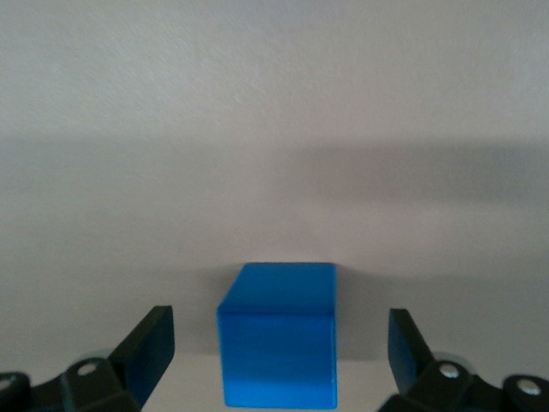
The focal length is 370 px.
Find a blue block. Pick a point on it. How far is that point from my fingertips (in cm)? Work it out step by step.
Where the fingertips would meet: at (285, 318), depth ≈ 16.4 cm
Blue block: at (279, 333), depth ≈ 14.6 cm
Ahead = object depth − fingertip depth = 14.6 − 16.4 = -1.8 cm
Right of the fingertips ≈ -0.1 cm
Down from the fingertips ≈ 0.0 cm
Total distance = √(ahead² + right² + down²) = √((-1.8)² + (-0.1)² + 0.0²) = 1.8 cm
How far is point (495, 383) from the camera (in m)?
0.202
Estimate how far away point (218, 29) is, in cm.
17.6
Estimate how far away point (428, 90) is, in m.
0.176
